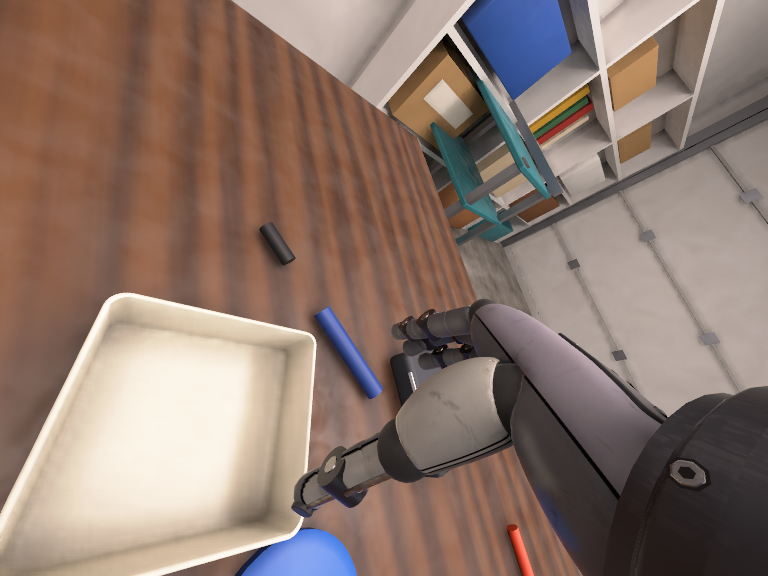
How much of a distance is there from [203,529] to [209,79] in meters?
0.440

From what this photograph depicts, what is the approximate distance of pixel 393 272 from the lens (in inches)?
17.20

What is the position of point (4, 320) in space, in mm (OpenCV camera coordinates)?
(-216, 18, 156)

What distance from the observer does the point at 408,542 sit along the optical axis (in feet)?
0.906

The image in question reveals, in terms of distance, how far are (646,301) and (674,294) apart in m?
0.216

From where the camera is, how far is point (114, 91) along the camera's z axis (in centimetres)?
24.5

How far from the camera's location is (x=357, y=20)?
1308 mm

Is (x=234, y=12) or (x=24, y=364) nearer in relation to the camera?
(x=24, y=364)

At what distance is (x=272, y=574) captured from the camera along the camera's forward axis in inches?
7.28

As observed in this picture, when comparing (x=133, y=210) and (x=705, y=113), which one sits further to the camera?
(x=705, y=113)

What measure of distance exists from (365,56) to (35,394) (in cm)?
184.7

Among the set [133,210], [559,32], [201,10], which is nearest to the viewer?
[133,210]

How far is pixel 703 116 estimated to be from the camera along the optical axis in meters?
2.703

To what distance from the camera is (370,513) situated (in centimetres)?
26.0

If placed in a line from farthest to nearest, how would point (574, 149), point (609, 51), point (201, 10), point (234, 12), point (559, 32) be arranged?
point (574, 149) > point (609, 51) > point (559, 32) > point (234, 12) > point (201, 10)

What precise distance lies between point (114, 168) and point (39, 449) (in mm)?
210

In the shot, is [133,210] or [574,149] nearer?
[133,210]

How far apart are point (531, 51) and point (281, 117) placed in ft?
5.011

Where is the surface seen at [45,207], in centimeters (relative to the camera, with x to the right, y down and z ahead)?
(-22.9, -5.4, 18.5)

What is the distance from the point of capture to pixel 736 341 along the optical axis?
8.077 ft

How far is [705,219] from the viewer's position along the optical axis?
8.580 feet

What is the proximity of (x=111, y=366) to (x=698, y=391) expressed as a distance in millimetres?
4095

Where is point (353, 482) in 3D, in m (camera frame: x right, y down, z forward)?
(-0.010, 0.066, 0.092)
